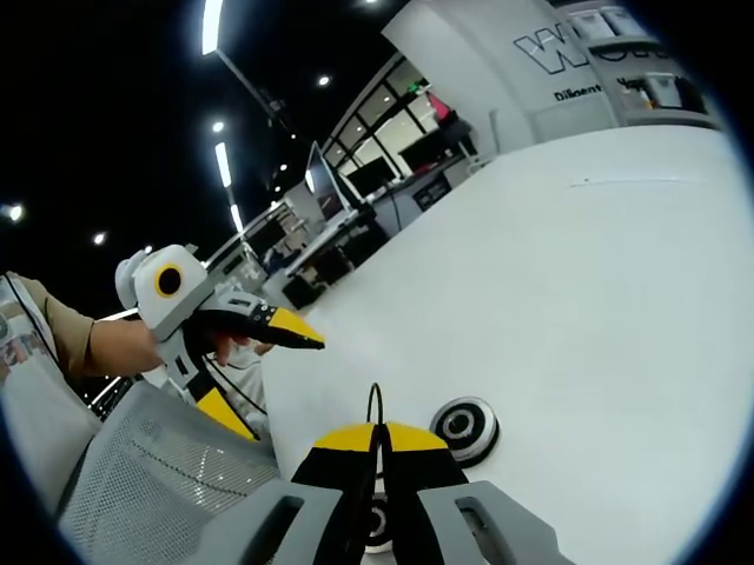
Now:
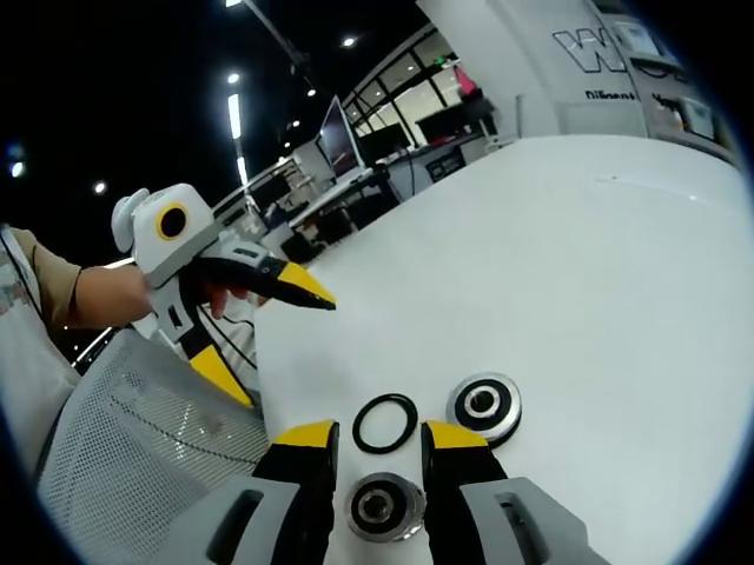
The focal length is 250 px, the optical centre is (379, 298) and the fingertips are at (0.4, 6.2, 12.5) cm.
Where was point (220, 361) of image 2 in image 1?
[225, 403]
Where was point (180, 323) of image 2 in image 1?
[187, 371]
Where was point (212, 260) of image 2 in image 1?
[211, 312]
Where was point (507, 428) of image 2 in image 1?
[481, 446]
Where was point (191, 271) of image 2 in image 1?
[193, 323]
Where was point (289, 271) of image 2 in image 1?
[278, 317]
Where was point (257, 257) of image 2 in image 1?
[249, 306]
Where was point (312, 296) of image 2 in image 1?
[301, 337]
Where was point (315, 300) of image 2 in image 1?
[304, 341]
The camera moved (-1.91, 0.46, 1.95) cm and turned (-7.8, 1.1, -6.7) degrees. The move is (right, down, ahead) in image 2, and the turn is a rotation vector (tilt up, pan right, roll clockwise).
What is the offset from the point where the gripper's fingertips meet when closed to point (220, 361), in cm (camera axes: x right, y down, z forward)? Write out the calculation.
Match in image 1: (225, 403)
Lens distortion: too large to triangulate
Estimated depth ~ 13.2 cm
Right of the camera ~ -10.1 cm
Down from the camera ~ 4.0 cm
Offset = (right, down, depth) - fingertips = (-10.1, 4.0, 13.2) - (0.4, 6.2, 12.5) = (-10.5, -2.2, 0.7) cm
Would closing now pinch that exact spot? no
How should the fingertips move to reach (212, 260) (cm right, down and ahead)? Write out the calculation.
Match in image 1: (211, 312)
Lens distortion: too large to triangulate
Estimated depth ~ 16.9 cm
Right of the camera ~ -13.6 cm
Down from the camera ~ -3.1 cm
Offset = (right, down, depth) - fingertips = (-13.6, -3.1, 16.9) - (0.4, 6.2, 12.5) = (-14.0, -9.3, 4.4) cm
Would closing now pinch that exact spot? no
